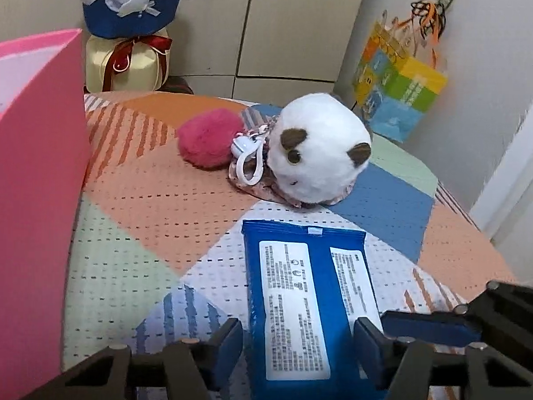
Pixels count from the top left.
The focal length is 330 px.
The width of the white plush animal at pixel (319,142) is 6.5 cm.
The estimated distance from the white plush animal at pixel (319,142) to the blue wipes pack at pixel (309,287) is 8.7 cm.
